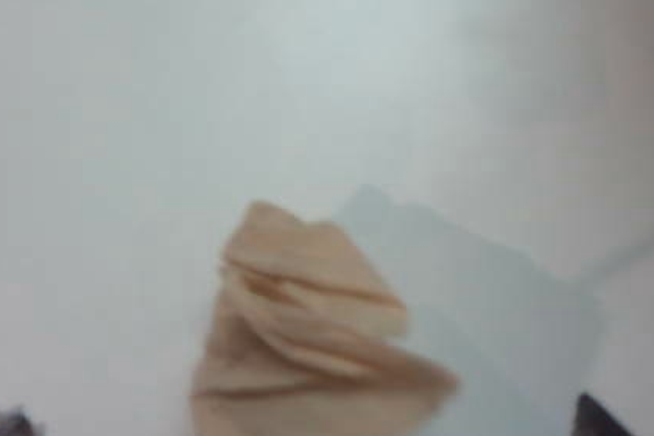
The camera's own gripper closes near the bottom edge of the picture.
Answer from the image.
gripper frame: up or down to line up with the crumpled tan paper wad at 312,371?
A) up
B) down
B

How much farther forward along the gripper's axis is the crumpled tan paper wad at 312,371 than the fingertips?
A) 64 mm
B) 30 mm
B

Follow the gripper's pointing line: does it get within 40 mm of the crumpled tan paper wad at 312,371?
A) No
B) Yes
B

